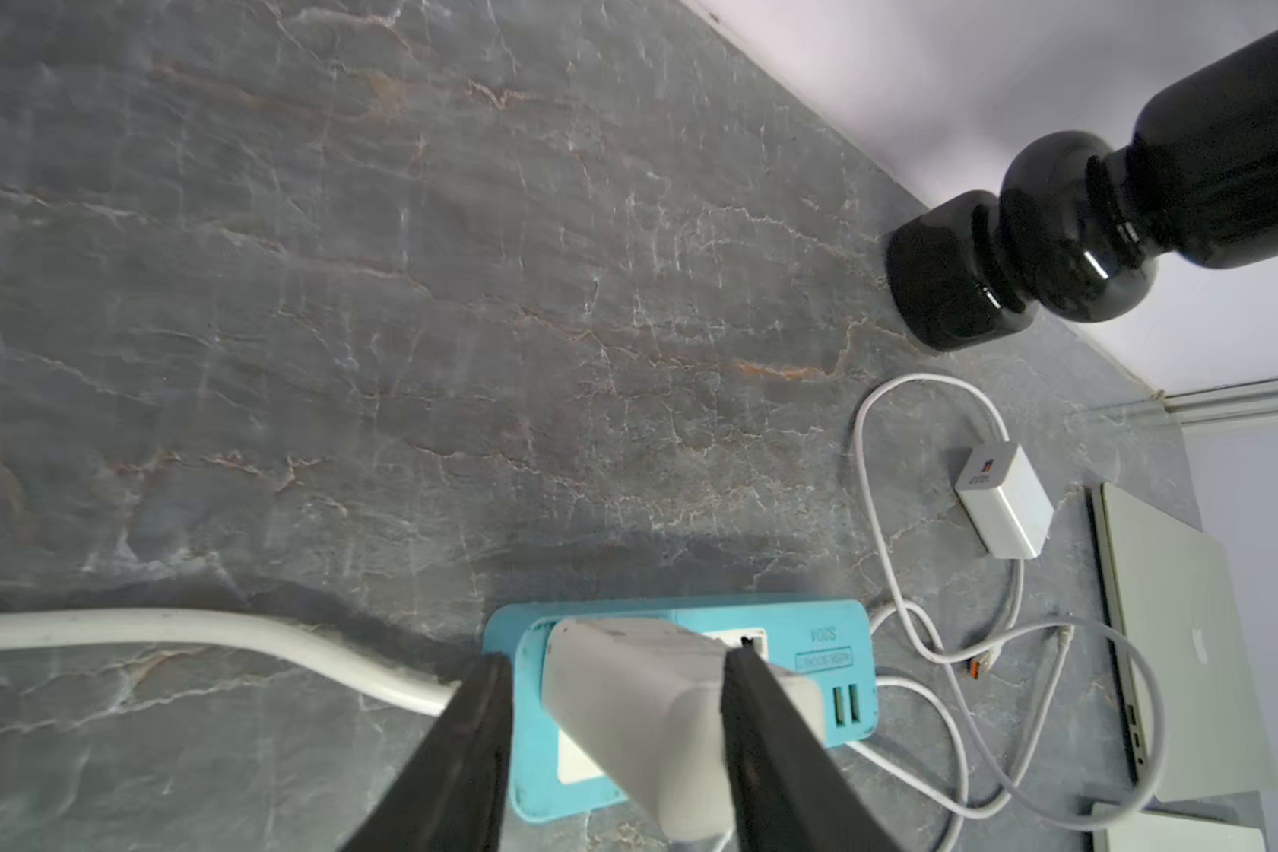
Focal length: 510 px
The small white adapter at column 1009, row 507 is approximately 5 centimetres in width.
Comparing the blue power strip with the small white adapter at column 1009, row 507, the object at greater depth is the small white adapter.
